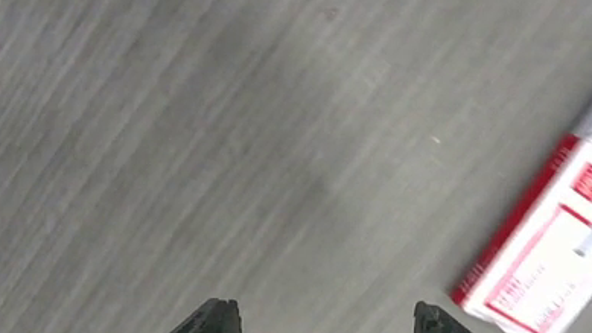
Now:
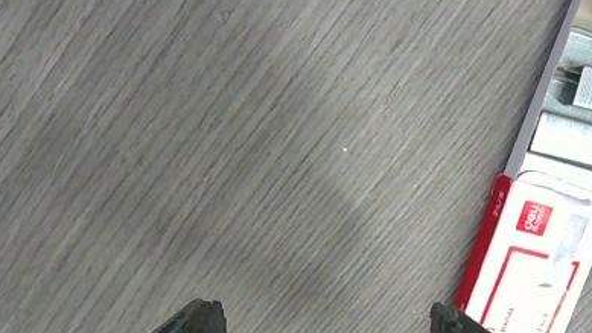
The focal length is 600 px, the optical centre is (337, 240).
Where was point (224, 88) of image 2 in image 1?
[328, 82]
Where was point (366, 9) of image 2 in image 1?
[463, 7]
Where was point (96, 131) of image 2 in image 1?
[208, 122]
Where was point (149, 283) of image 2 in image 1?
[250, 266]
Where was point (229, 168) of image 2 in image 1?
[328, 157]
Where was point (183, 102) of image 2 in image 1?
[289, 95]
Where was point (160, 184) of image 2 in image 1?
[264, 173]
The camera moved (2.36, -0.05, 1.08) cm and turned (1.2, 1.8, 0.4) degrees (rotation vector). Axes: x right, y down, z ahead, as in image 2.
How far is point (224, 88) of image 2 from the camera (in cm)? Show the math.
Match in image 1: (328, 82)
Lens distortion: small
Corrected for the turn = (328, 82) rotated by (-1.2, -1.8, -0.4) degrees = (308, 95)
Shift in x = 308 - 224 = 84 px
Pixels from centre = 308 - 337 = -29 px
Depth = (focal length × move right - pixels from centre × move ahead) / shift = (600 × 2.36 - (-29) × 1.08) / 84 = (1416 - (-31.32)) / 84 = 1447.32 / 84 = 17.2 cm
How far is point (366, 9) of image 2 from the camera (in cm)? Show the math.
Match in image 1: (463, 7)
Lens distortion: small
Corrected for the turn = (463, 7) rotated by (-1.2, -1.8, -0.4) degrees = (441, 22)
Shift in x = 441 - 366 = 75 px
Pixels from centre = 441 - 337 = 104 px
Depth = (focal length × move right - pixels from centre × move ahead) / shift = (600 × 2.36 - 104 × 1.08) / 75 = (1416 - 112.32) / 75 = 1303.68 / 75 = 17.4 cm
